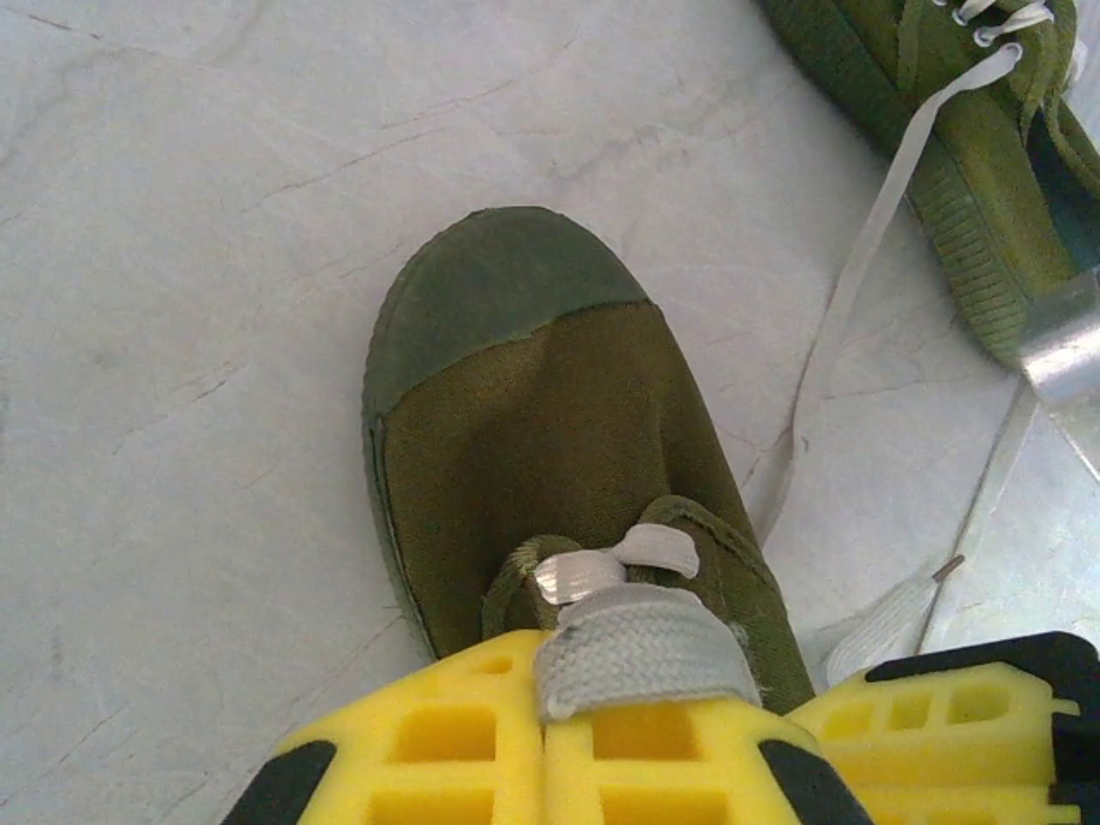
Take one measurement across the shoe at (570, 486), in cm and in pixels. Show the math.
Real span ≈ 9.4 cm
Edge pixels: (388, 560), (712, 430)
Span in the image = √((712 − 388)² + (560 − 430)²) = 349 px
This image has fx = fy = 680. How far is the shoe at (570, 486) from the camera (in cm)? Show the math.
Distance from the camera = focal length × real span / span in the image = 680 × 9.4 / 349 = 18.3 cm
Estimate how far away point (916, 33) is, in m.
0.258
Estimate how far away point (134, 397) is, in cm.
17.4
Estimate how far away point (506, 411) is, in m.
0.169
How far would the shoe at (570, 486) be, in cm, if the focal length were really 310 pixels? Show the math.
Distance from the camera = focal length × real span / span in the image = 310 × 9.4 / 349 = 8.3 cm
